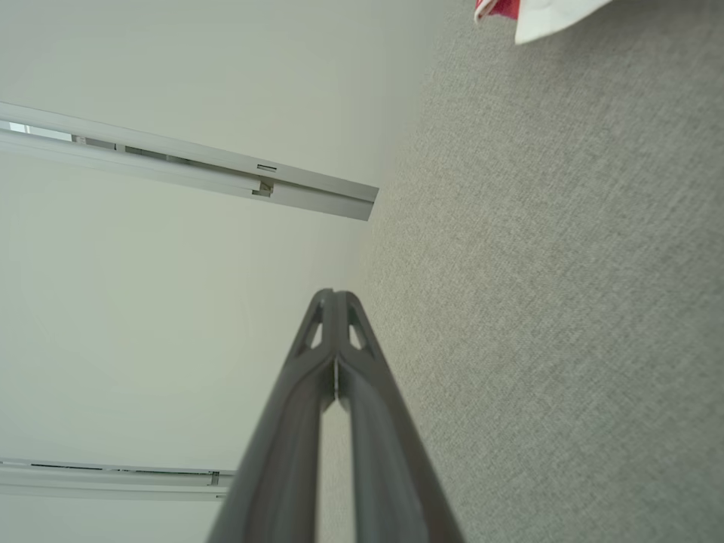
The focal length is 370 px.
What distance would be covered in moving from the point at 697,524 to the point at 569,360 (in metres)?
0.064

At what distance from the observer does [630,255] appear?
0.485ft

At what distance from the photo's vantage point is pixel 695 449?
121 millimetres

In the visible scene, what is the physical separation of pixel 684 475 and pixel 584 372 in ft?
0.145

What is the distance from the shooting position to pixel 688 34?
0.137 m

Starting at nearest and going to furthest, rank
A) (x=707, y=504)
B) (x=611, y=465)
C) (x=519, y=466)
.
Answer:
1. (x=707, y=504)
2. (x=611, y=465)
3. (x=519, y=466)

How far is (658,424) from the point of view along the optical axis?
13.2 centimetres

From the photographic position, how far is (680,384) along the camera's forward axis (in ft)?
0.419

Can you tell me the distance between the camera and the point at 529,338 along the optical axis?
0.613 ft

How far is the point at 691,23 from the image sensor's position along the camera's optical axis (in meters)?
0.137

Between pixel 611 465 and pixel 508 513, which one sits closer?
pixel 611 465

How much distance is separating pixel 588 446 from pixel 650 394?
33 millimetres

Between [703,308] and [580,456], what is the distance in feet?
0.235

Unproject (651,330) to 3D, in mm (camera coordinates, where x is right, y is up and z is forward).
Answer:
(100, -20, 138)

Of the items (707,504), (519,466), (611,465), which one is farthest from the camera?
(519,466)

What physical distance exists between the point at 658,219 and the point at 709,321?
0.126 ft

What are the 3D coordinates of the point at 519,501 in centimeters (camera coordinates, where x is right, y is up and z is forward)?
(7.3, -10.6, 17.9)

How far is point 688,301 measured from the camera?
5.06 inches

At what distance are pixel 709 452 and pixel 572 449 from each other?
4.8cm

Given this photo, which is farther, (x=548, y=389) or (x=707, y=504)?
(x=548, y=389)

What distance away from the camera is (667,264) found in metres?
0.136

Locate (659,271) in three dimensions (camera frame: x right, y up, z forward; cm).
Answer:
(10.3, 0.0, 13.8)

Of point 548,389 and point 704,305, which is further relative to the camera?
point 548,389
